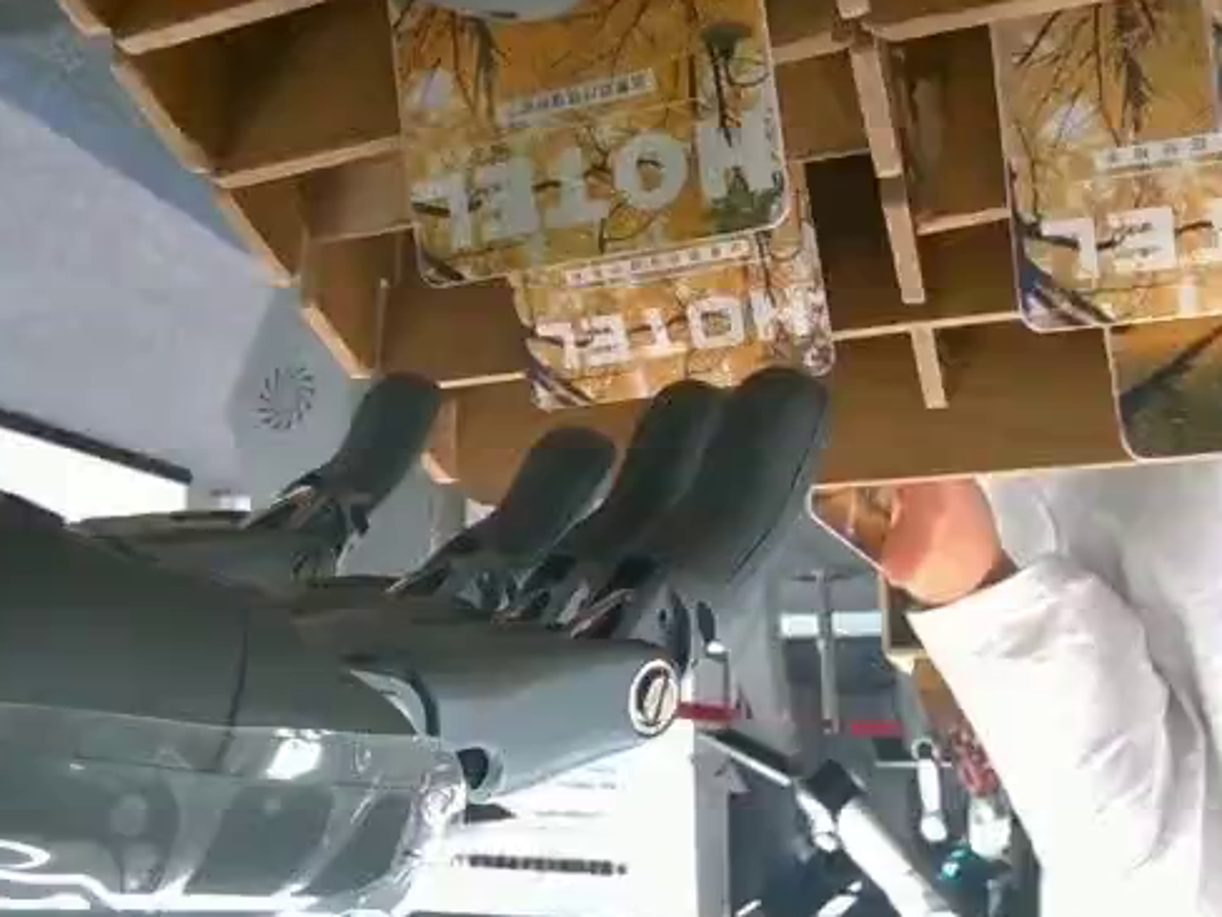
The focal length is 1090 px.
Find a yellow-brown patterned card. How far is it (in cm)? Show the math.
Pixel: (594, 129)
Endpoints: (401, 116), (770, 58)
Apparent span = √((770 − 401)² + (116 − 58)²) = 374 px
Real span ≈ 5.0 cm
Depth = focal length × real span ÷ apparent span = 1090 × 5.0 ÷ 374 = 14.6 cm
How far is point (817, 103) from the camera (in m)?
0.149
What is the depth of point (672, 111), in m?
0.134
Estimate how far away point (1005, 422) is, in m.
0.173
